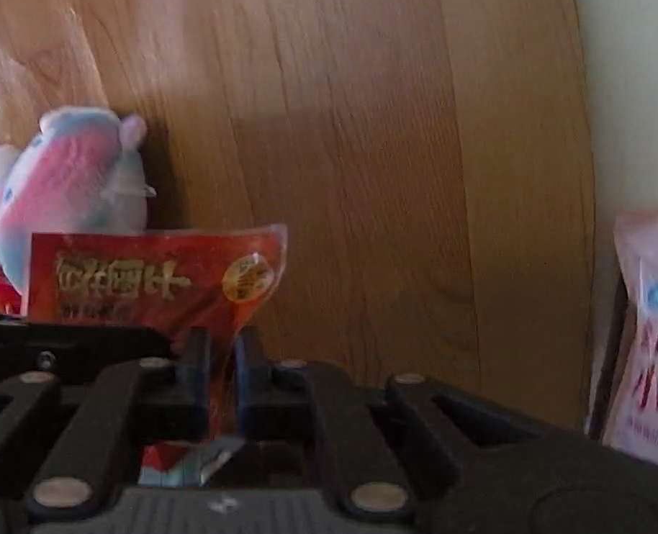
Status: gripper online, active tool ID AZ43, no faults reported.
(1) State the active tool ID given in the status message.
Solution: The active tool ID is AZ43.
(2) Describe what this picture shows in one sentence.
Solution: A black gripper is in front of a red packet with gold lettering, with a pastel plush toy on a wooden surface behind it and a pink package at the right edge.
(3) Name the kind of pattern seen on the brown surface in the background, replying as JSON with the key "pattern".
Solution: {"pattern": "wood grain"}
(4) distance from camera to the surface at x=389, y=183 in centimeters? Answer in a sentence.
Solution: It's 38.5 centimetres away.
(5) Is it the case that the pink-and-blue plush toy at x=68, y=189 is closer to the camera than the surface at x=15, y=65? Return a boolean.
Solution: True
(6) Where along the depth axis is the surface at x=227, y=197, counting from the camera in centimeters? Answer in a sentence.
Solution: The surface at x=227, y=197 sits about 45.9 centimetres away.
